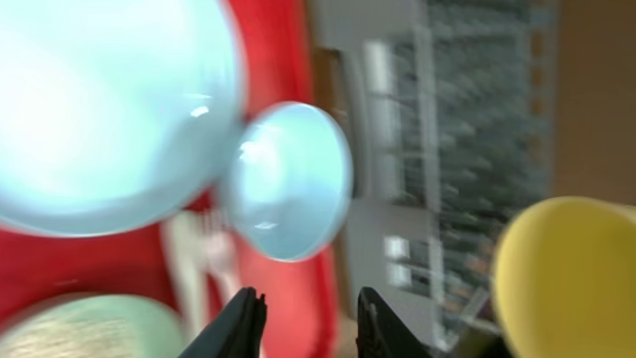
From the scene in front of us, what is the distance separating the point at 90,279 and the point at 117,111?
10.3cm

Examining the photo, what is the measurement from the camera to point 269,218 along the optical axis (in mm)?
323

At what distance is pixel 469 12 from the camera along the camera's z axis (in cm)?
52.4

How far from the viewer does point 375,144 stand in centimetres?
35.2

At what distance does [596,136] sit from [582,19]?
197 millimetres

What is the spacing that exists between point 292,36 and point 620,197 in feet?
2.195

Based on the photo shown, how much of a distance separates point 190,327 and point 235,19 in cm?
23.0

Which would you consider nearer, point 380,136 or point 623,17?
point 380,136

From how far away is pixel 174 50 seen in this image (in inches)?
9.64

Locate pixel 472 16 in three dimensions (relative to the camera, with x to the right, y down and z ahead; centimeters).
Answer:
(21.8, -23.0, 53.0)

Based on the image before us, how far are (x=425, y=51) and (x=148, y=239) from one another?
9.80 inches

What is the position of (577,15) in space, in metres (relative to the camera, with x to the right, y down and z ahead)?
(0.419, -0.264, 0.605)

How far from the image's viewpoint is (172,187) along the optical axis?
0.810ft

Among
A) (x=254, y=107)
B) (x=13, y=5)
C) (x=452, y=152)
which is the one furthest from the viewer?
(x=452, y=152)

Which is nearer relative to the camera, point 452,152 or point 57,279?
point 57,279

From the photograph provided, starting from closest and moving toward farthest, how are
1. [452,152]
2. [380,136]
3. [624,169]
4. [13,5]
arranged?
[13,5]
[380,136]
[452,152]
[624,169]

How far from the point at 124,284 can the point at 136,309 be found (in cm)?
2.1

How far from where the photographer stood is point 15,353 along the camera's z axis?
18.8 centimetres

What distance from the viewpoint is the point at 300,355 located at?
0.373m

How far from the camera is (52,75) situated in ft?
0.649

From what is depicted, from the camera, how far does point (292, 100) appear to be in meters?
0.330

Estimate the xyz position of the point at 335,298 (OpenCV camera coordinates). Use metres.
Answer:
(0.018, 0.126, 0.401)

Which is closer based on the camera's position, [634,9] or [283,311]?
[283,311]
